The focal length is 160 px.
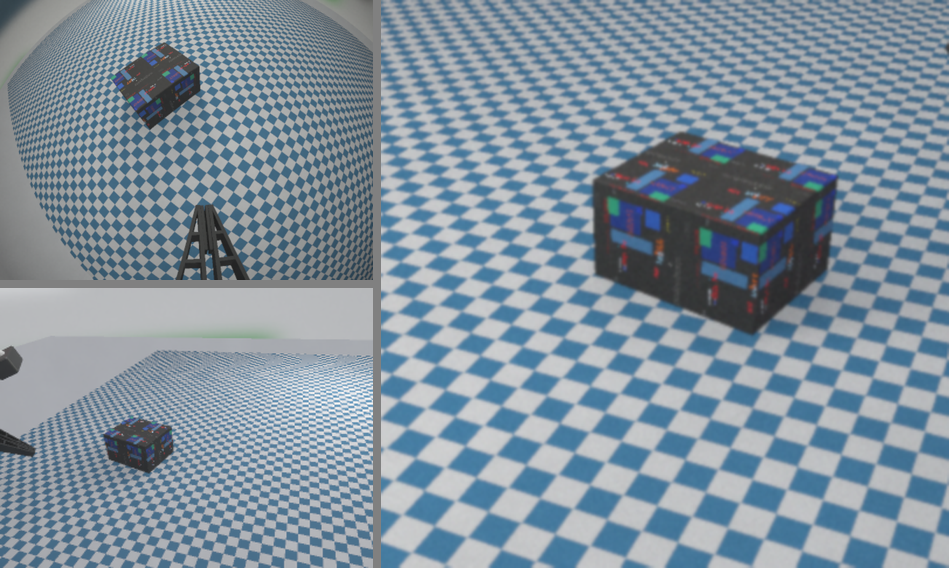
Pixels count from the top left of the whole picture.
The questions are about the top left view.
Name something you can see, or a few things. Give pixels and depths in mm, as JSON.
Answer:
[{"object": "box", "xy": [158, 83], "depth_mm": 198}]

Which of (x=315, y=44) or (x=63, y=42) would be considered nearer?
(x=315, y=44)

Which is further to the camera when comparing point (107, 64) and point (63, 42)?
point (63, 42)

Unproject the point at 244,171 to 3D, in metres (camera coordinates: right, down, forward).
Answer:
(0.080, 0.043, 0.211)

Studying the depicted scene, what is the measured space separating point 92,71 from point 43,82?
0.704 feet

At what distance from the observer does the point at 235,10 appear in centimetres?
34.5

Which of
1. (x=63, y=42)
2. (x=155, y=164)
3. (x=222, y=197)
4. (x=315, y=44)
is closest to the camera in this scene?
(x=222, y=197)

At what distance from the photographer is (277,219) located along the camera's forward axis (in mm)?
184

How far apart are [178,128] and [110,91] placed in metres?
0.155

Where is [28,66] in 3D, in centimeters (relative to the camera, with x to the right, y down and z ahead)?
(-65.4, -30.3, 39.9)

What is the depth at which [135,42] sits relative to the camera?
1.054 ft

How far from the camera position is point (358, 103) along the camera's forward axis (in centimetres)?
22.3

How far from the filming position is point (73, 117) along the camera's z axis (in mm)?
270

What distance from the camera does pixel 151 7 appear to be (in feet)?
1.257

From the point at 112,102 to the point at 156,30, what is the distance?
217 mm

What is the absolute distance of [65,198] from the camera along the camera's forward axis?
0.219 meters

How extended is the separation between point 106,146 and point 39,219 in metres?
1.572

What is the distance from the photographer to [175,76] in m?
0.199
